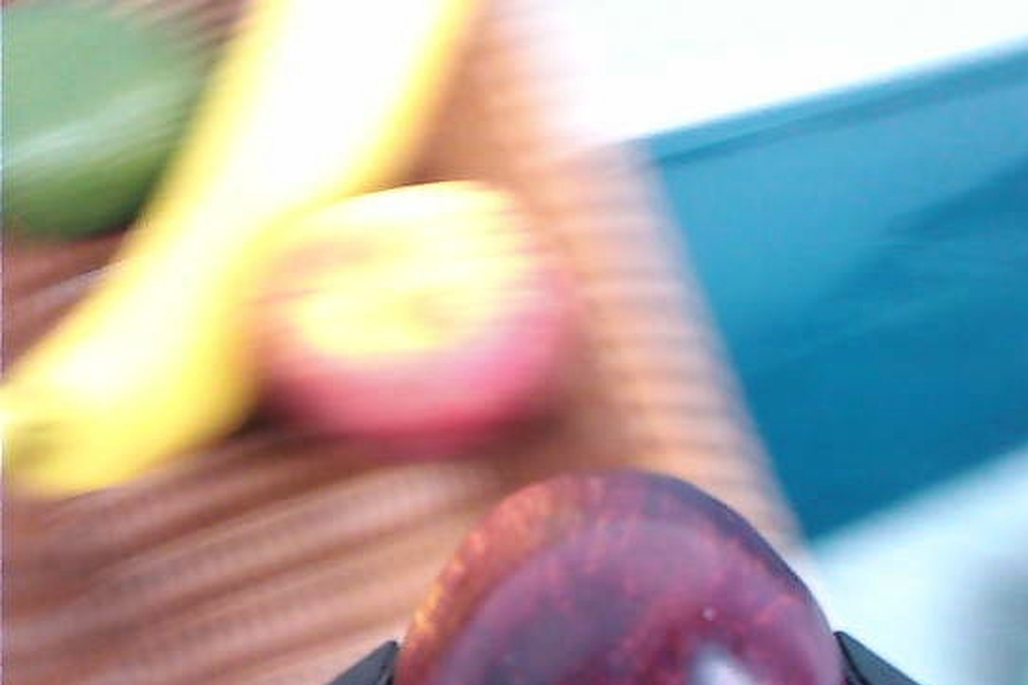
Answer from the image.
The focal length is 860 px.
Check whether the width of the brighter red apple at column 419, row 332 is under 4 cm. (yes/no)

no

What's the z-distance of the brighter red apple at column 419, row 332 from the camera?

Approximately 19.9 cm.

How far does the camera sit from the wicker basket?

I'd say 23.7 cm.

How far is the green fruit at column 103, row 84 away from the brighter red apple at column 419, row 332?

Close to 10.1 cm.

